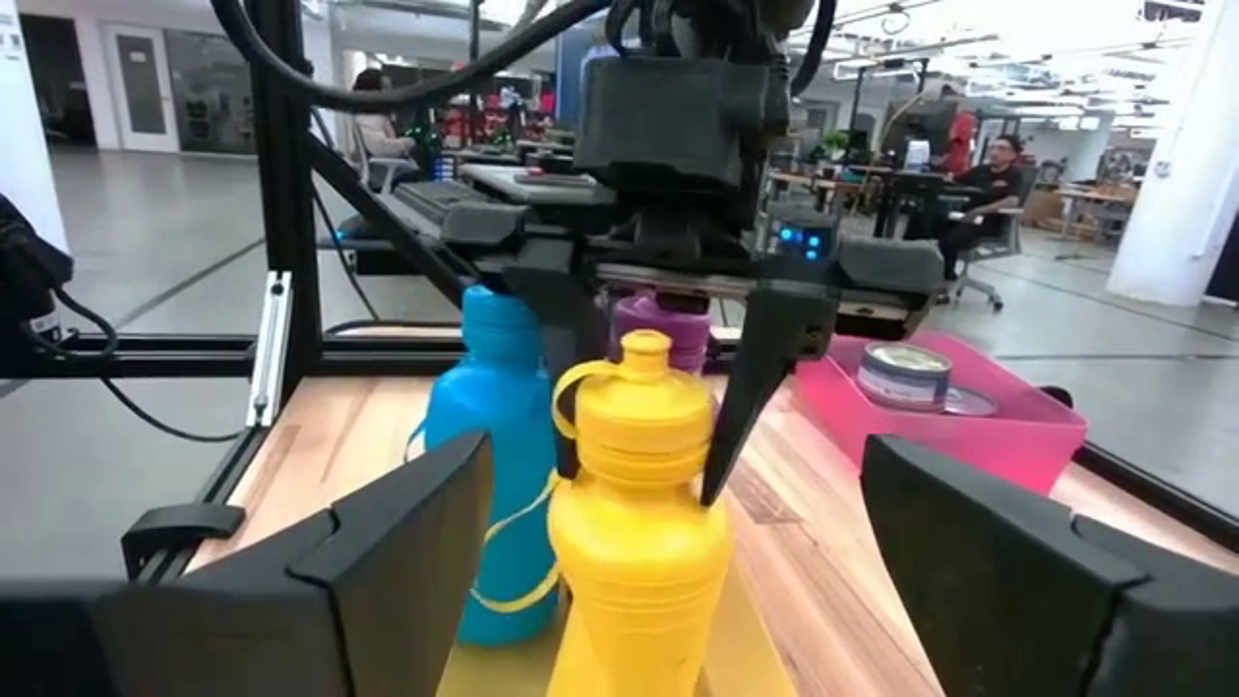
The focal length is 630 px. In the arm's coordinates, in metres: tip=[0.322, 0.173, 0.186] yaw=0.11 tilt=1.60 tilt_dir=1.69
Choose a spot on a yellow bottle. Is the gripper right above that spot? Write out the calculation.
Yellow bottle: at (639, 523)
Spot straight below the gripper: below the picture
Error right in the picture ≈ -0.001 m
Error up in the picture ≈ 0.084 m
Picture right, in the arm's axes = (cos(yaw), sin(yaw)) = (cos(0.11), sin(0.11)) = (0.994, 0.110)
Picture up, in the arm's axes = (-sin(yaw), cos(yaw)) = (-0.110, 0.994)
Move = error right × picture right + error up × picture up = -0.001 × (0.994, 0.110) + 0.084 × (-0.110, 0.994) = (-0.010, 0.083) m
Goal = tip + move = (0.322, 0.173) + (-0.010, 0.083) = (0.312, 0.256) m
Length of the move = √((-0.010)² + 0.083²) = 0.084 m
Lined up (within 0.02 m)? 0.084 ≥ 0.02, so no
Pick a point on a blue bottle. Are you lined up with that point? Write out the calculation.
Blue bottle: at (508, 411)
Spot straight below the gripper: below the picture
Error right in the picture ≈ -0.060 m
Error up in the picture ≈ 0.168 m
Picture right, in the arm's axes = (cos(yaw), sin(yaw)) = (cos(0.11), sin(0.11)) = (0.994, 0.110)
Picture up, in the arm's axes = (-sin(yaw), cos(yaw)) = (-0.110, 0.994)
Move = error right × picture right + error up × picture up = -0.060 × (0.994, 0.110) + 0.168 × (-0.110, 0.994) = (-0.078, 0.160) m
Goal = tip + move = (0.322, 0.173) + (-0.078, 0.160) = (0.244, 0.333) m
Length of the move = √((-0.078)² + 0.160²) = 0.178 m
Lined up (within 0.02 m)? 0.178 ≥ 0.02, so no
